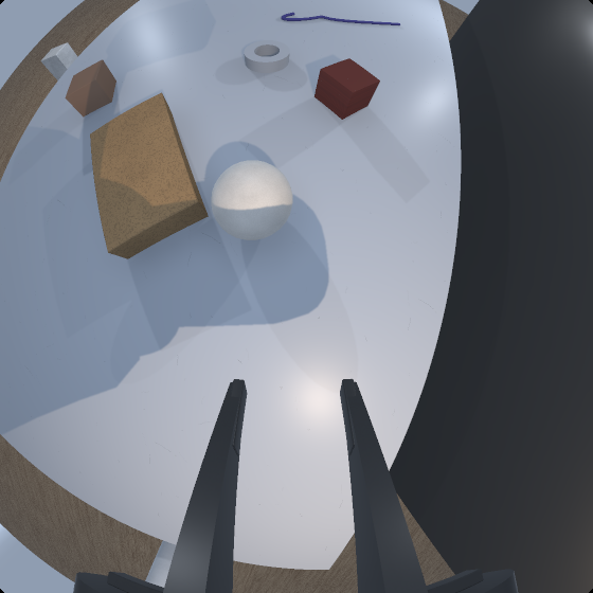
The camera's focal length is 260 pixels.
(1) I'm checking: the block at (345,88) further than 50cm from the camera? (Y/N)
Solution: N.
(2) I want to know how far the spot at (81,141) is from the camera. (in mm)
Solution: Approximately 213mm.
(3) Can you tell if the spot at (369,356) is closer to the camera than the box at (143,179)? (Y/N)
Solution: N.
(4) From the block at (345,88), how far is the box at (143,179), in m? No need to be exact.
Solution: Approximately 0.21m.
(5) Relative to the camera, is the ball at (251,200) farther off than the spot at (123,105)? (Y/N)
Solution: N.
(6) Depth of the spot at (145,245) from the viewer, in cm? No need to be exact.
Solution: Approximately 21cm.
